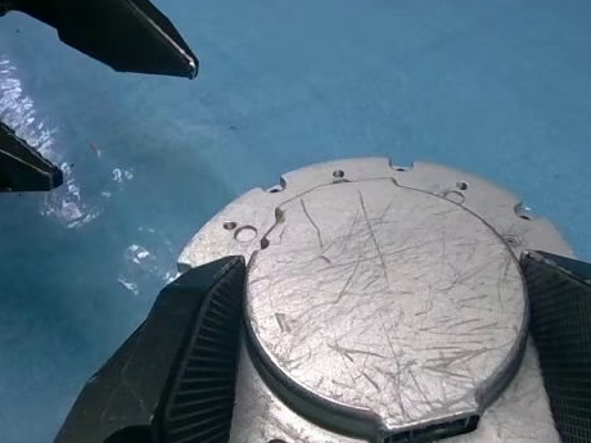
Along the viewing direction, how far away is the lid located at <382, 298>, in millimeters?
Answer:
The lid located at <382, 298> sits about 95 mm away.
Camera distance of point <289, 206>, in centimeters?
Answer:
Approximately 12 cm.
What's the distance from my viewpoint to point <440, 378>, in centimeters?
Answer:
Its depth is about 8 cm.
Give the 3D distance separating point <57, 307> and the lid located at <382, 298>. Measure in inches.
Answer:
6 in
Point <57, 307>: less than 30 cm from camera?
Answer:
yes
